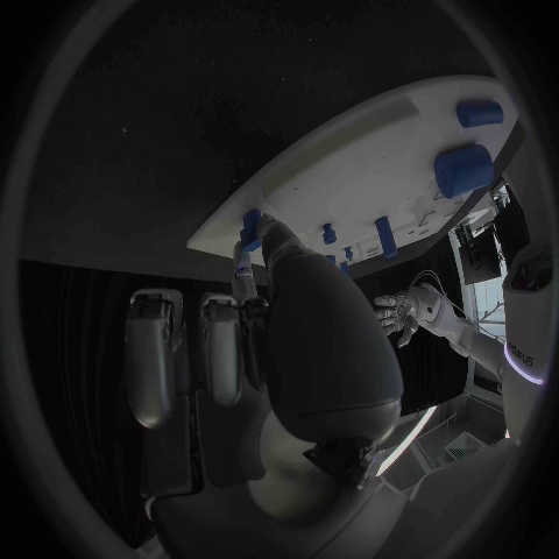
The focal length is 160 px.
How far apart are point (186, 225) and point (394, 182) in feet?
0.657

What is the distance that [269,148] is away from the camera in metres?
0.094

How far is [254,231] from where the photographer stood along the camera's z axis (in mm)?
129

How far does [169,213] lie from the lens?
121 millimetres

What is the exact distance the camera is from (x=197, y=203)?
4.84 inches

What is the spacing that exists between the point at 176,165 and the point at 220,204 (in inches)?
2.01

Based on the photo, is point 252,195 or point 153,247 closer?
point 252,195

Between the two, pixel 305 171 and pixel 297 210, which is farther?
pixel 297 210

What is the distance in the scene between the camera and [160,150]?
0.230ft

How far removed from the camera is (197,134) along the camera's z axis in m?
0.072

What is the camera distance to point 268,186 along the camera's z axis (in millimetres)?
105

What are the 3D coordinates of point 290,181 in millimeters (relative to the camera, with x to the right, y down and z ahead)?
(10, -52, 97)

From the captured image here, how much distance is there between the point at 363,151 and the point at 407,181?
6.6 cm

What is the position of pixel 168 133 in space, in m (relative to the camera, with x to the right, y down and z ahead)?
(-0.063, -0.069, 0.064)

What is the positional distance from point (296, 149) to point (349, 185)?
4.8cm

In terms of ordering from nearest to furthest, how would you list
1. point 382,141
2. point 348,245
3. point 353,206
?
point 382,141
point 353,206
point 348,245

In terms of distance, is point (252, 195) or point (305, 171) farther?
point (252, 195)

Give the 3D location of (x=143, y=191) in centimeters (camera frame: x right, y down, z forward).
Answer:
(-10.4, -5.5, 9.0)

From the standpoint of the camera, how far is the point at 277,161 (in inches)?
3.92

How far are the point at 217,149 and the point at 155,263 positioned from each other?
0.178 meters

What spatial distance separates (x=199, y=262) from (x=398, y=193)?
0.877 feet

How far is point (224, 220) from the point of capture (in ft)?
0.463

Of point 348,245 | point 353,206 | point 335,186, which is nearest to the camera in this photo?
point 335,186
